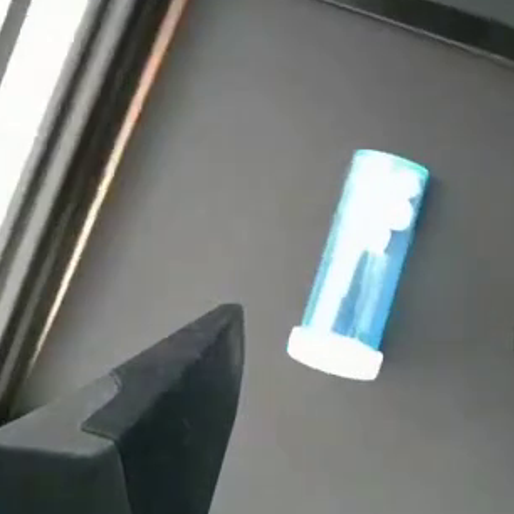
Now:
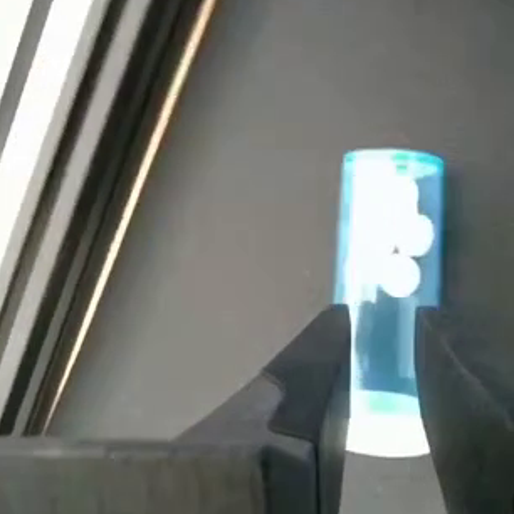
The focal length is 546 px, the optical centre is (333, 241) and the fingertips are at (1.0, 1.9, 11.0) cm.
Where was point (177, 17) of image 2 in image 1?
[140, 46]
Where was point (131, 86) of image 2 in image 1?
[104, 99]
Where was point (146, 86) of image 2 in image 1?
[115, 101]
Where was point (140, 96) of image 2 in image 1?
[110, 109]
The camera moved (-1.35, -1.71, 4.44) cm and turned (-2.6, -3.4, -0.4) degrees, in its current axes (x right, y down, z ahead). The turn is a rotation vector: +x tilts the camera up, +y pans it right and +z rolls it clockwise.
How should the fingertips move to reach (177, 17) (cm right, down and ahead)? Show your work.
Match in image 1: (140, 46)
Lens distortion: small
Without the rotation = (140, 46) rotated by (2.6, 3.4, 0.4) degrees = (174, 20)
Parallax in x = 174 - 177 = -3 px, too small to triangulate
Depth ≈ 14.9 cm
Right of the camera = (x - centre x) · depth / focal length = (177 - 333) · 14.9 / 546 = -4.3 cm
Down from the camera = (y - centre y) · depth / focal length = (17 - 241) · 14.9 / 546 = -6.1 cm
From the fingertips = (right, down, depth) - fingertips = (-4.3, -6.1, 14.9) - (1.0, 1.9, 11.0) = (-5.3, -8.0, 3.9) cm
Is that point where the fingertips would close? no
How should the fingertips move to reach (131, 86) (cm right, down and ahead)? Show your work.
Match in image 1: (104, 99)
Lens distortion: small, but the parallax is too slight for a reliable depth
Depth ≈ 14.8 cm
Right of the camera = (x - centre x) · depth / focal length = (131 - 333) · 14.8 / 546 = -5.5 cm
Down from the camera = (y - centre y) · depth / focal length = (86 - 241) · 14.8 / 546 = -4.2 cm
From the fingertips = (right, down, depth) - fingertips = (-5.5, -4.2, 14.8) - (1.0, 1.9, 11.0) = (-6.5, -6.1, 3.8) cm
Is that point where the fingertips would close? no
